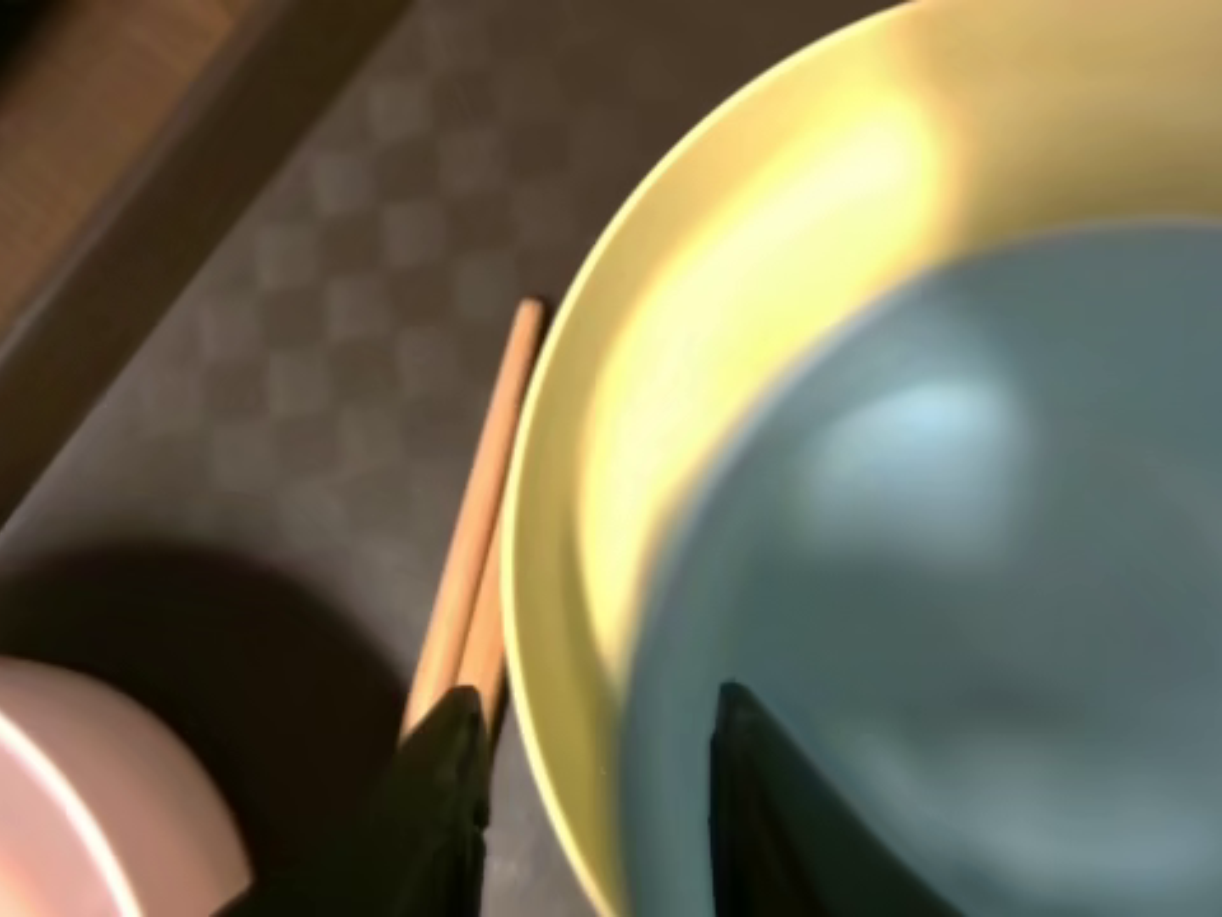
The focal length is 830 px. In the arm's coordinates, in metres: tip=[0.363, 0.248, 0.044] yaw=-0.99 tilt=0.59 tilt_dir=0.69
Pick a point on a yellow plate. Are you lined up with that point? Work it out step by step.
Yellow plate: pixel (978, 123)
Spot straight below the gripper: (602, 718)
Error right in the image: about 0.060 m
Error up in the image: about 0.092 m
Image right, in the arm's axes = (cos(yaw), sin(yaw)) = (cos(-0.99), sin(-0.99)) = (0.549, -0.836)
Image up, in the arm's axes = (-sin(yaw), cos(yaw)) = (0.836, 0.549)
Move = error right * image right + error up * image up = 0.060 * (0.549, -0.836) + 0.092 * (0.836, 0.549) = (0.110, 0.000) m
New position = tip + move = (0.363, 0.248) + (0.110, 0.000) = (0.473, 0.248) m
Length of the move = sqrt(0.110^2 + 0.000^2) = 0.110 m
Lined up (within 0.02 m)? 0.110 >= 0.02, so no
